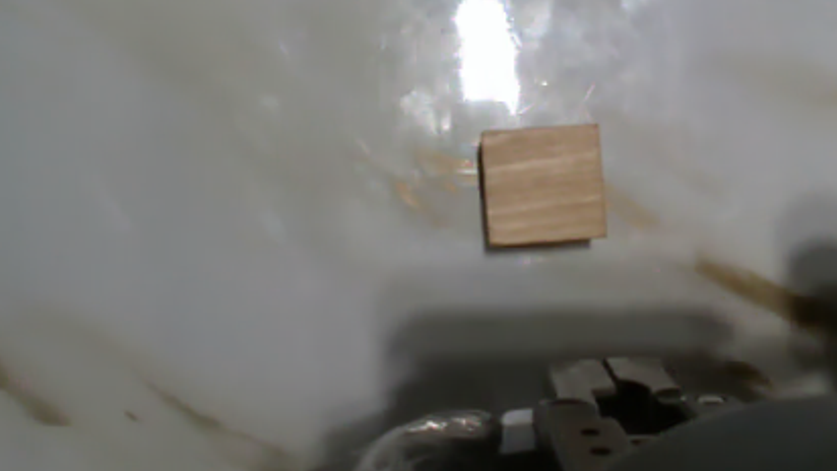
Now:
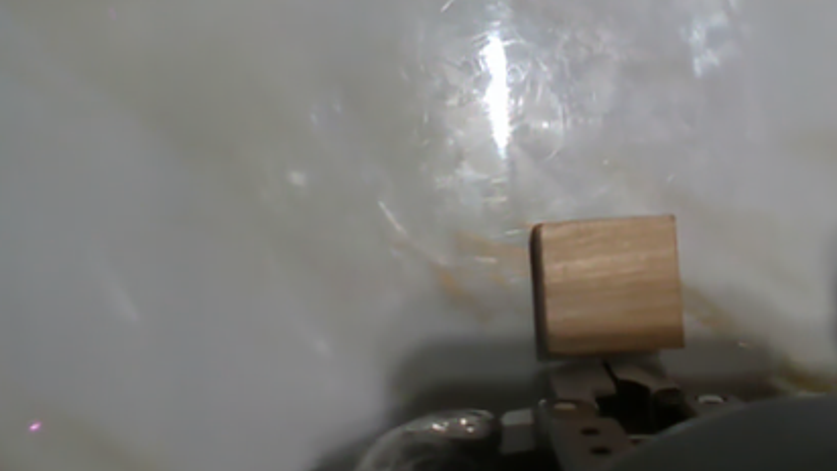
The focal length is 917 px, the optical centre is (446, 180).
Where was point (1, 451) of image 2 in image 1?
[8, 348]
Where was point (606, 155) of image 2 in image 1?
[544, 77]
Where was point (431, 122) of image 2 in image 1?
[388, 50]
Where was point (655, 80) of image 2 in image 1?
[587, 9]
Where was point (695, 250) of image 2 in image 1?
[623, 160]
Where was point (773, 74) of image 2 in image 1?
[691, 3]
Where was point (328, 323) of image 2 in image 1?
[298, 230]
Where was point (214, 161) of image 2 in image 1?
[193, 87]
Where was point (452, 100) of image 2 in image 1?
[406, 30]
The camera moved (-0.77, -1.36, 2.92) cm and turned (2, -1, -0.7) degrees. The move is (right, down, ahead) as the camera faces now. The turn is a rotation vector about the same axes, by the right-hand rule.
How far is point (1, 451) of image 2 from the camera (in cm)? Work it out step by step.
In image 1: (8, 348)
Lens distortion: small
Corrected for the turn = (8, 348) rotated by (-2, 1, 0.7) degrees = (22, 375)
Shift in y = 375 − 451 = -76 px
Pixels from centre = 375 − 180 = 195 px
Depth = (focal length × move down − pixels from centre × move ahead) / shift = (917 × (-1.36) − 195 × 2.92) / (-76) = (-1247.12 − 569.4) / (-76) = -1816.52 / (-76) = 23.9 cm
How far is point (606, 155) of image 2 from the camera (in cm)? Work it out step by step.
In image 1: (544, 77)
Lens distortion: small
Corrected for the turn = (544, 77) rotated by (-2, 1, 0.7) degrees = (561, 110)
Shift in x = 561 − 606 = -45 px
Pixels from centre = 561 − 446 = 115 px
Depth = (focal length × move right − pixels from centre × move ahead) / shift = (917 × (-0.77) − 115 × 2.92) / (-45) = (-706.09 − 335.8) / (-45) = -1041.89 / (-45) = 23.2 cm
